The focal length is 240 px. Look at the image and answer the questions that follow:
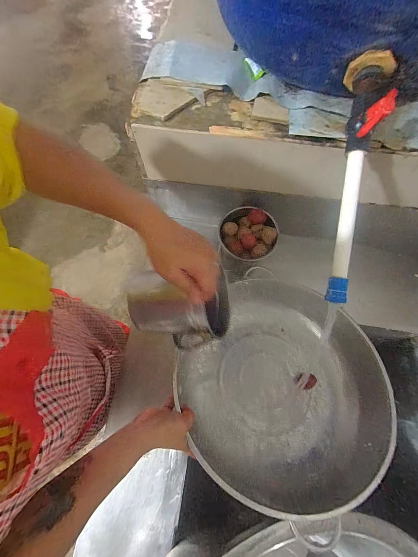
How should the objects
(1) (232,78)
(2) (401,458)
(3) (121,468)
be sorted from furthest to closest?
(2) (401,458) → (1) (232,78) → (3) (121,468)

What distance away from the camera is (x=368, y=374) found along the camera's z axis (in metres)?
0.477

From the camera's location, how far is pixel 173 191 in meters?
0.560

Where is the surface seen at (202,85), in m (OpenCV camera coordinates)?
(-0.011, -0.346, 0.423)

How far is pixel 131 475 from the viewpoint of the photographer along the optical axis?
0.493 metres

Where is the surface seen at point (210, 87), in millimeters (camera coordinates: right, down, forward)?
(3, -344, 424)

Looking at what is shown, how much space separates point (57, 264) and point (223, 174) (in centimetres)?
145.4

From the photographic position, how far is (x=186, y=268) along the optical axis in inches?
11.20

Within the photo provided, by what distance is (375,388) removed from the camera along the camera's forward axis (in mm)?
461

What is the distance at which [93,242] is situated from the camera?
1614 mm

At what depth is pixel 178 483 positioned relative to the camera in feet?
1.594

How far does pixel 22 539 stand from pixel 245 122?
0.628 meters

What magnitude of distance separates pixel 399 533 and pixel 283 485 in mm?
187

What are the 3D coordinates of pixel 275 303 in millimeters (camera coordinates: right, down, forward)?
(164, 62, 583)

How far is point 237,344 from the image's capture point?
0.578 meters

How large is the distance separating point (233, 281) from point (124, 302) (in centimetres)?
114.7

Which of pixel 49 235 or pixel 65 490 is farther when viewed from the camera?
pixel 49 235

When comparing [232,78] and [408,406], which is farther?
[408,406]

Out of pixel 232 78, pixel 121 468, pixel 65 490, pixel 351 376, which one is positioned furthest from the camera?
pixel 351 376

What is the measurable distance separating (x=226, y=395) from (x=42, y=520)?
347 mm

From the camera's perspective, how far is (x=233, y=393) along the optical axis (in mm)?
529

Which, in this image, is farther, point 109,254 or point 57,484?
point 109,254

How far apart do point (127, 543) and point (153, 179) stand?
2.438 ft
